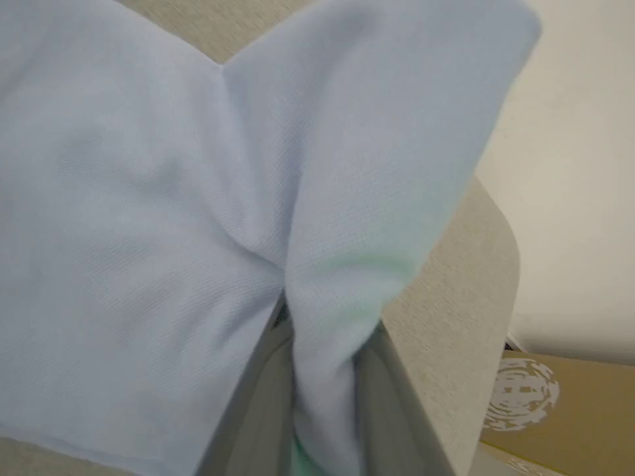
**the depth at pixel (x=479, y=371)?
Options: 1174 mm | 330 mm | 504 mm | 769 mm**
330 mm

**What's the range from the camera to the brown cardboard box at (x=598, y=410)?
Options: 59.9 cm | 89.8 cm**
59.9 cm

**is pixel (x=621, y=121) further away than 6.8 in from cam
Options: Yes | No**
Yes

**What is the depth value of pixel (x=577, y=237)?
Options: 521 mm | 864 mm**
521 mm

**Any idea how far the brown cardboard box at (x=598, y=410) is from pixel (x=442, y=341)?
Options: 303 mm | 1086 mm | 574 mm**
574 mm

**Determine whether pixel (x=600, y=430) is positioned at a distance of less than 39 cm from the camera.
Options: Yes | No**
No

